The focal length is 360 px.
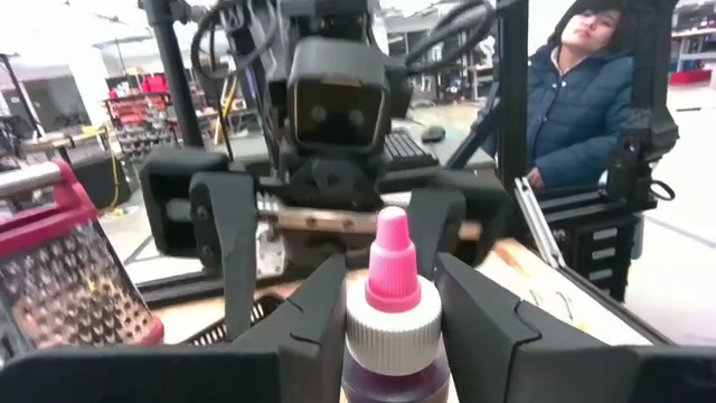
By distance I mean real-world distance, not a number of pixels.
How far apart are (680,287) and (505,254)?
163.3 cm

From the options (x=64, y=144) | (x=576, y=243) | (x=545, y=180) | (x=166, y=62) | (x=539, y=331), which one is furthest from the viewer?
(x=64, y=144)

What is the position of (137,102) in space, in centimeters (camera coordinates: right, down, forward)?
(-286.5, -130.7, 458.7)

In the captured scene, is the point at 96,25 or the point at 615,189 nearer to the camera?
the point at 615,189

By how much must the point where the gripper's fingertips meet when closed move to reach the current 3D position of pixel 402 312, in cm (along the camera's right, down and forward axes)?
(0.0, 0.7, -2.1)

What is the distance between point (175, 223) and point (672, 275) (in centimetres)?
221.5

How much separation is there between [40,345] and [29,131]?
4525 millimetres

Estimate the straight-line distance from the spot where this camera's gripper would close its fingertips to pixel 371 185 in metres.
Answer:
0.09

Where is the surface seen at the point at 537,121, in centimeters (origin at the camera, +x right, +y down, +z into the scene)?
(60.1, -28.3, 122.7)

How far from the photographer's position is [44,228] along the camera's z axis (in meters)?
0.37

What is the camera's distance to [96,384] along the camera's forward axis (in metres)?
0.04

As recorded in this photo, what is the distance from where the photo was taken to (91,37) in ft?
13.82

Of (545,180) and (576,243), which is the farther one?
(545,180)

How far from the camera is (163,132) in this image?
4808mm

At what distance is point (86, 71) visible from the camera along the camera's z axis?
4297 mm

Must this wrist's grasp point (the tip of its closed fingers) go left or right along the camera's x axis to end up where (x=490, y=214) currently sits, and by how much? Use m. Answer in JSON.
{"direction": "right", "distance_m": 0.058}

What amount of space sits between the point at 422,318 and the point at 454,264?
0.058 ft

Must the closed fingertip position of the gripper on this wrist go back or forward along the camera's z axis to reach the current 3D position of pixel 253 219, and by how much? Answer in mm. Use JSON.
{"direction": "forward", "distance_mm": 51}

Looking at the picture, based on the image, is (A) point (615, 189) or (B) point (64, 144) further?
(B) point (64, 144)

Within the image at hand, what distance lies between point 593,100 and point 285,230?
1.23 metres

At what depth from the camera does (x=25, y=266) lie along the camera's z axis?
357 mm

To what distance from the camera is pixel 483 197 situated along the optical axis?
0.602ft

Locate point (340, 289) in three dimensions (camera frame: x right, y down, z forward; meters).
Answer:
(-0.005, 0.019, 0.081)

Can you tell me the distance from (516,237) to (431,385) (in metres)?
0.58

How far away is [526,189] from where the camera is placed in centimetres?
58.7

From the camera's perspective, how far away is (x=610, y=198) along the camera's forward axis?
0.67m

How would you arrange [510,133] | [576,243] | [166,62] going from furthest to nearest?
[166,62] > [576,243] > [510,133]
